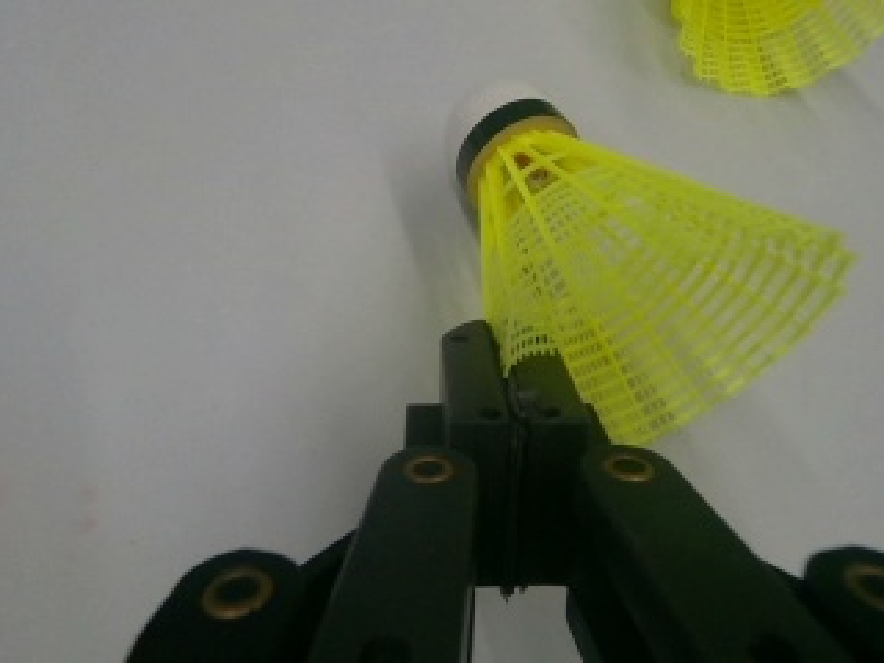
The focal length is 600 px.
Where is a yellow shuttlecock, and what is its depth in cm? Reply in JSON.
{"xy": [761, 45], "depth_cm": 18.9}
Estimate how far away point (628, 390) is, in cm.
11.0
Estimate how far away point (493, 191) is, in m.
0.10
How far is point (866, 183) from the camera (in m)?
0.17
